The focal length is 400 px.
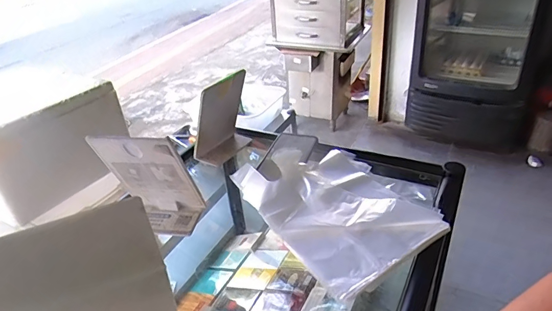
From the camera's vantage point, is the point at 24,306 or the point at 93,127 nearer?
the point at 24,306

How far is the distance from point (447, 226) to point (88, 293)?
1.497 feet

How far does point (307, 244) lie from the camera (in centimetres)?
52.5

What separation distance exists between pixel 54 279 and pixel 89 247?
2.18 inches

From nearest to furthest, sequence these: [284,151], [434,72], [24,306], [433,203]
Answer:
[24,306]
[433,203]
[284,151]
[434,72]

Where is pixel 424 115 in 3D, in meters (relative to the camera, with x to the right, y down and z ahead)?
(1.007, -0.272, 2.680)

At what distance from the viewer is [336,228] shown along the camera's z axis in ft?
1.771

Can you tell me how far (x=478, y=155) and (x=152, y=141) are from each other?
8.048ft

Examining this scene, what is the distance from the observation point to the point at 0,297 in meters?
0.402

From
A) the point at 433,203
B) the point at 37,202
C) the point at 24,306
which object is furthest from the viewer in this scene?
the point at 37,202

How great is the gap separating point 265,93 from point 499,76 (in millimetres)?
1645

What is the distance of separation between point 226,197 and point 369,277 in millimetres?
551

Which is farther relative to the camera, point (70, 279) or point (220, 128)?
point (220, 128)

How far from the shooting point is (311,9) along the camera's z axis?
2764 mm

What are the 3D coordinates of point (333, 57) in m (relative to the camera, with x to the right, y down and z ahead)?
(0.414, -0.708, 2.845)

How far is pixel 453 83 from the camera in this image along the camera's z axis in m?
2.452

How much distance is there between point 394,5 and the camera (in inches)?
101.81

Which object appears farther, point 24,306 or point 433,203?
point 433,203

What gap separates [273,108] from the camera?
1760mm

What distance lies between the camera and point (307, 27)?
284.5 centimetres

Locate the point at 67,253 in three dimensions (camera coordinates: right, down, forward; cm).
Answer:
(-21.4, 10.0, 40.6)

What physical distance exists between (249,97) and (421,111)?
1400 millimetres

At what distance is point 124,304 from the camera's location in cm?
46.5
